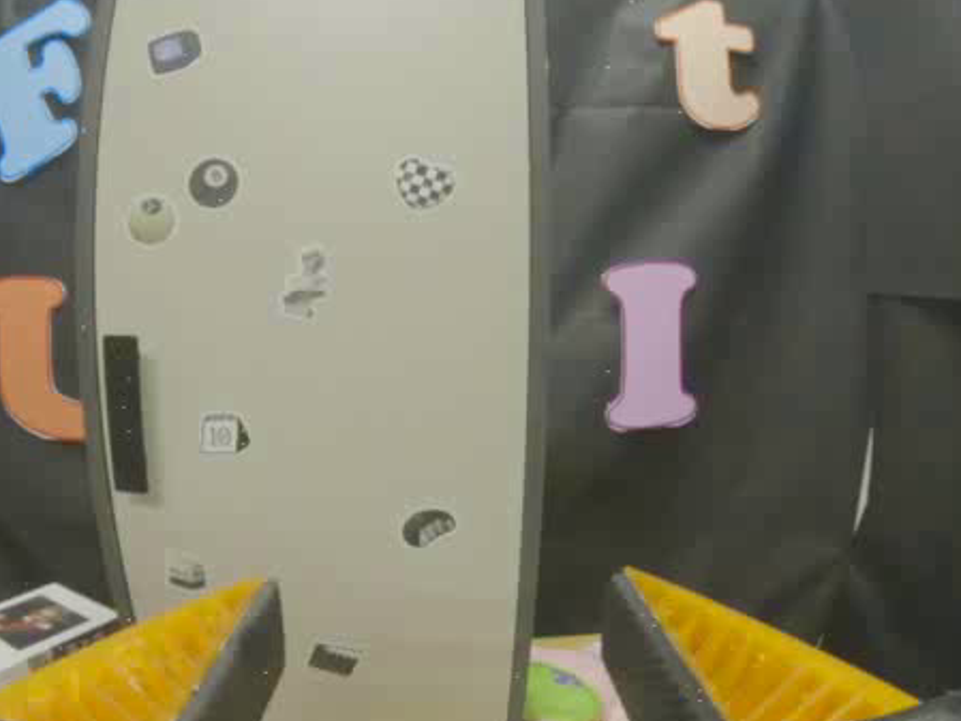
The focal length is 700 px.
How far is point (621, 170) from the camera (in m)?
1.169
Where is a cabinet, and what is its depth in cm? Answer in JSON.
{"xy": [315, 362], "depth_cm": 56.1}
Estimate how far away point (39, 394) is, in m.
1.014
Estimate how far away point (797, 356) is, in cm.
119.1
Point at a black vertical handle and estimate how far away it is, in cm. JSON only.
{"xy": [125, 413], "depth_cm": 55.1}
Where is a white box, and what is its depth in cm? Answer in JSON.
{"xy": [20, 634], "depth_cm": 72.3}
